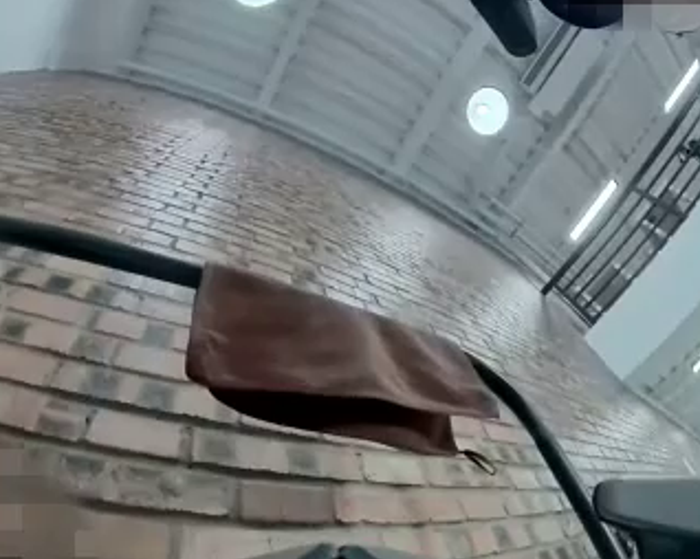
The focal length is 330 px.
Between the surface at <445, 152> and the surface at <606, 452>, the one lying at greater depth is the surface at <445, 152>.
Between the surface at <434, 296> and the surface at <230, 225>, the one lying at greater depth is the surface at <434, 296>.
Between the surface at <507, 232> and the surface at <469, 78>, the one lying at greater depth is the surface at <507, 232>.
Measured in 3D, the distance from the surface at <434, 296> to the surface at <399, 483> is 0.91 m.
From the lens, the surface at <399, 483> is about 0.43 m away.
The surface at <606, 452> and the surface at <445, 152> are 4.48 m apart.
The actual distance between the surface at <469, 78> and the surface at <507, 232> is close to 2.40 m.
